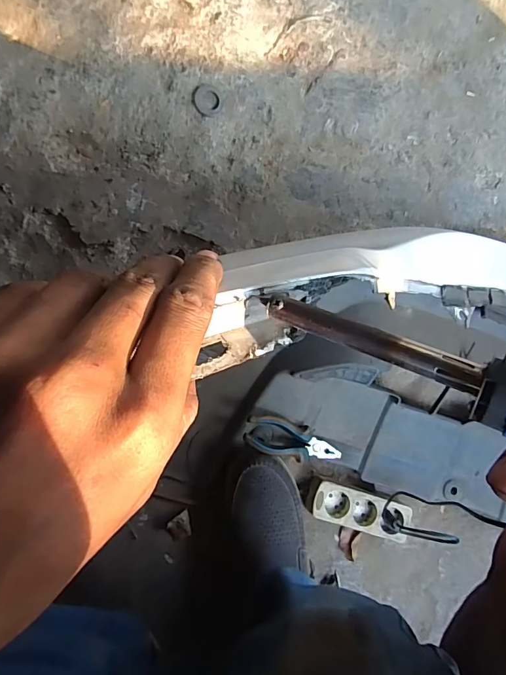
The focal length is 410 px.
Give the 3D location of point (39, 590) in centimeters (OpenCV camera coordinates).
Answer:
(-5.8, 6.8, 11.6)

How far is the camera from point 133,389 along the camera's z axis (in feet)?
0.397

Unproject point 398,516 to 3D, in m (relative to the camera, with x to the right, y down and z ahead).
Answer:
(0.222, 0.271, 0.623)

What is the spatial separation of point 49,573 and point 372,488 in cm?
60.3

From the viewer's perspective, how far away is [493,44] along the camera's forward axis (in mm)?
662

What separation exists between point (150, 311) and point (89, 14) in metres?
0.671

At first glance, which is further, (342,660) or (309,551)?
(309,551)

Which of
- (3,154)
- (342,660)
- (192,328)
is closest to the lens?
(192,328)

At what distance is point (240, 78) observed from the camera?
61.1 centimetres

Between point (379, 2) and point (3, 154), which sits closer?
point (3, 154)

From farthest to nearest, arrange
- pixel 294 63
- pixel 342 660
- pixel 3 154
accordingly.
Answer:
pixel 294 63 → pixel 3 154 → pixel 342 660

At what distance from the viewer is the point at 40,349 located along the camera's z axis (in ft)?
0.395

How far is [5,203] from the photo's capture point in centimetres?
57.0

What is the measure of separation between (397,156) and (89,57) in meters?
0.481

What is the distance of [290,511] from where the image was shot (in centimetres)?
58.4

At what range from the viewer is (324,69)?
629mm

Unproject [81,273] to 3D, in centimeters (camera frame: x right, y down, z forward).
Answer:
(-6.3, -2.3, 15.4)

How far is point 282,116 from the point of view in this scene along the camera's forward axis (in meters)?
0.621

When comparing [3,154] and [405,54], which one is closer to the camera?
[3,154]

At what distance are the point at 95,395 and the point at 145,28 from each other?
68.8 centimetres

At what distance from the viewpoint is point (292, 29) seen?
24.76 inches

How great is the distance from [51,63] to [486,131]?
0.679 metres

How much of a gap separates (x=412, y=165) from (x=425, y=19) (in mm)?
250
